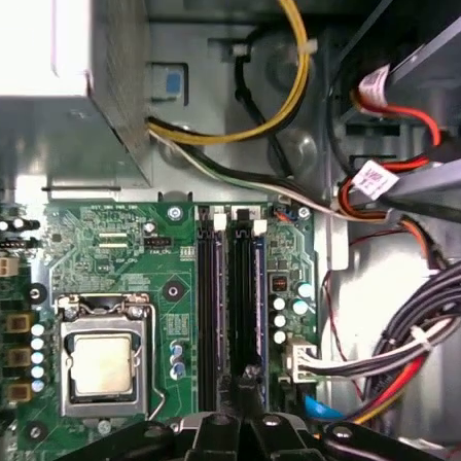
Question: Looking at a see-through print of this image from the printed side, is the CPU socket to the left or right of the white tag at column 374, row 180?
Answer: left

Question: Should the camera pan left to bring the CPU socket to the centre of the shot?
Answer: yes

